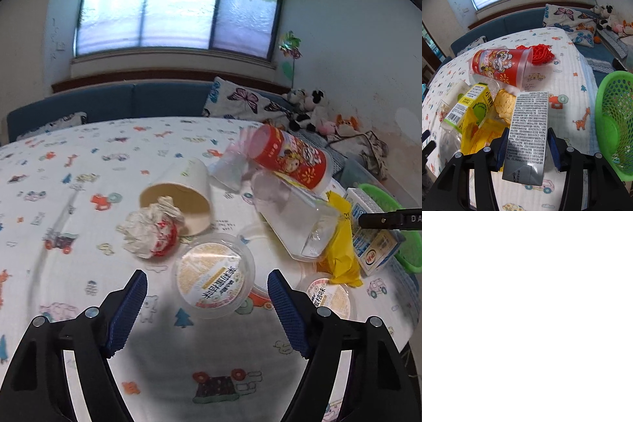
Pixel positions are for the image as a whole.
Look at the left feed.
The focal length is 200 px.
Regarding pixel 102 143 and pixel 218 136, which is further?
pixel 218 136

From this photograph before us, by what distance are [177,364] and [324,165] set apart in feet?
1.001

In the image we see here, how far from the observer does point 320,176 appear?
0.263m

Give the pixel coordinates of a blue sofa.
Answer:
(128,97)

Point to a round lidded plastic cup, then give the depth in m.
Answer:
[213,276], 0.150 m

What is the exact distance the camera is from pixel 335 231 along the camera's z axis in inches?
6.39

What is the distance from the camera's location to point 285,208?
19.1 centimetres

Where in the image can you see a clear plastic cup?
(294, 217)

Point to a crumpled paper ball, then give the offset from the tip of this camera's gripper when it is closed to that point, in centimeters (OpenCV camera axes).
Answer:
(150, 232), offset (-4.7, -2.3, 3.4)

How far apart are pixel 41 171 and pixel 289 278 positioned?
45.9cm

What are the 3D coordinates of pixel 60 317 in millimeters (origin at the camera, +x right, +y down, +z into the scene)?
(-135, 94, 123)

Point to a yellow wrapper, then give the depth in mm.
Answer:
(341, 246), 156 mm

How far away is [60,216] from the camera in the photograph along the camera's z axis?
0.211 m

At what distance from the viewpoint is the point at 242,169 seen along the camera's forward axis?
259mm

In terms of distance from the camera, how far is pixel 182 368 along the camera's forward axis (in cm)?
11.8

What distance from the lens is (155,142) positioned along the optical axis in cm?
39.8

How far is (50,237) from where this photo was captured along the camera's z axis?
0.583 feet

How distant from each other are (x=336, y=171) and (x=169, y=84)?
1.117 metres

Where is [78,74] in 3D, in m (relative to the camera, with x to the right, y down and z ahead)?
(-1.251, -1.337, 1.262)

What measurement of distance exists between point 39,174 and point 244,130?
0.381 meters

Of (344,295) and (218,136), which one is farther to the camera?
(218,136)

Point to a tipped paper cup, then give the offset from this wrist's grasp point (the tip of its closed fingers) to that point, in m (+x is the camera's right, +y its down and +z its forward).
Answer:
[181, 201], offset (-0.025, -0.050, 0.064)

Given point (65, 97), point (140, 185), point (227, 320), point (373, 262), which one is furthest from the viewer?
point (65, 97)
